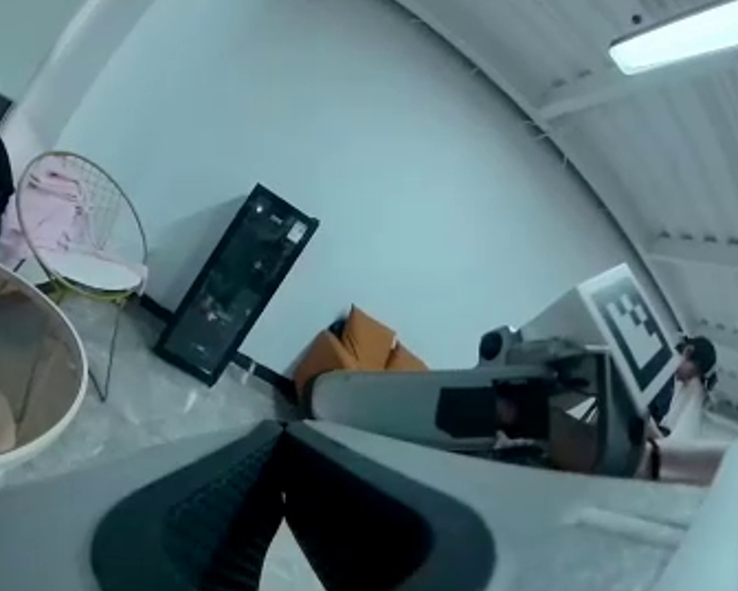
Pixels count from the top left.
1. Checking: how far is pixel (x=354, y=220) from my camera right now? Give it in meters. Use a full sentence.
Pixel (x=354, y=220) appears at a camera distance of 2.14 metres.
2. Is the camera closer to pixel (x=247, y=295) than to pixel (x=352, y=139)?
Yes
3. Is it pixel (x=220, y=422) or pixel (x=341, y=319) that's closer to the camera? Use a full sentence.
Measured from the camera, the closer of pixel (x=220, y=422) and pixel (x=341, y=319) is pixel (x=220, y=422).
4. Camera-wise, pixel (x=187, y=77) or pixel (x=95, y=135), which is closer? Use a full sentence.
For pixel (x=187, y=77) versus pixel (x=95, y=135), closer to the camera is pixel (x=95, y=135).
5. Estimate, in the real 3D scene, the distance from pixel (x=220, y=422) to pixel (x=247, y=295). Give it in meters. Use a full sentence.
The vector from pixel (x=220, y=422) to pixel (x=247, y=295) has a length of 0.65 metres.
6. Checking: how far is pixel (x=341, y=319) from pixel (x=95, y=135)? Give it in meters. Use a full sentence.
The distance from pixel (x=341, y=319) to pixel (x=95, y=135) is 1.76 metres.
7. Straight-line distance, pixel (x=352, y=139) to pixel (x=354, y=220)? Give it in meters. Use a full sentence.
Pixel (x=352, y=139) and pixel (x=354, y=220) are 0.53 metres apart.
